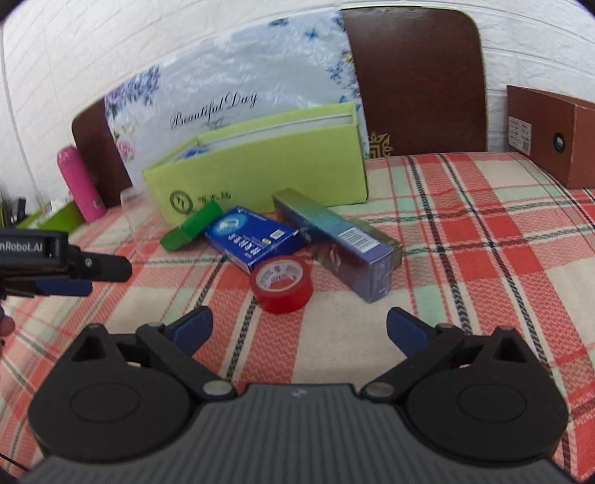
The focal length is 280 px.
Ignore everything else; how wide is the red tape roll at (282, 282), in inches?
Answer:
1.8
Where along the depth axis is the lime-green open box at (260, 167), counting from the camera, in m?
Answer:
0.287
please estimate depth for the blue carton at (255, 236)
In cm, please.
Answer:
25.3
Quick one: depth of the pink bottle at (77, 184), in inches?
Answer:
18.7
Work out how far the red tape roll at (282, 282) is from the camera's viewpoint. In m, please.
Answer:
0.204
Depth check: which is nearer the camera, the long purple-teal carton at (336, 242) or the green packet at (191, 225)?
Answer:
long purple-teal carton
